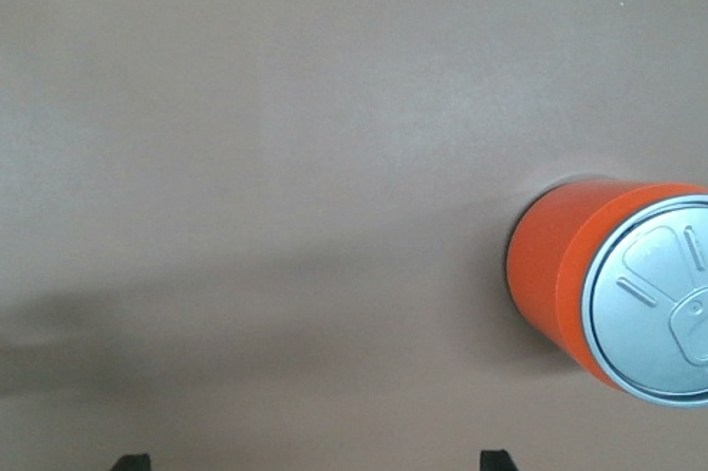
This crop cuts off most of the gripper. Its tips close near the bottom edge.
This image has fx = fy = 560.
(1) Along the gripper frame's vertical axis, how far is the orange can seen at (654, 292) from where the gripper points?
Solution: up: 3mm
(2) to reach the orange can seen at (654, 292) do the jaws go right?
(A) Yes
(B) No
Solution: A
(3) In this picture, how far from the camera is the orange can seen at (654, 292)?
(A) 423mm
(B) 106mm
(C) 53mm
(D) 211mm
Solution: A
